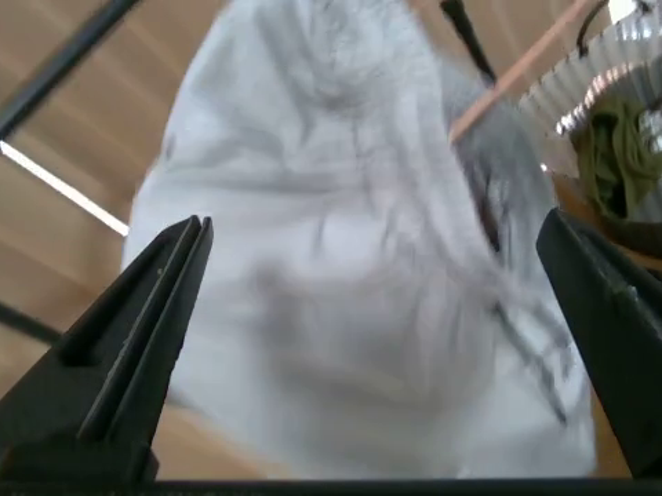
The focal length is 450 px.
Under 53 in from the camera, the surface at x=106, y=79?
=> yes
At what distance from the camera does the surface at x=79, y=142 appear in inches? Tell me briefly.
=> 28.5 in.
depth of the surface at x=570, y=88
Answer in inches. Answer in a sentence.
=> It's about 41.5 in away.
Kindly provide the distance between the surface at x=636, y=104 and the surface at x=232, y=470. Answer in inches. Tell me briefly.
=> Close to 46.0 in.
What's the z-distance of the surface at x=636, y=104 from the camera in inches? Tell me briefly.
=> Roughly 30.9 in.
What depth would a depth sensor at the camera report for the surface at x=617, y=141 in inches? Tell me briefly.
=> Close to 31.2 in.
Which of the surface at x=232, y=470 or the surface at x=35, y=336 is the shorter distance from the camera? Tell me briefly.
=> the surface at x=35, y=336
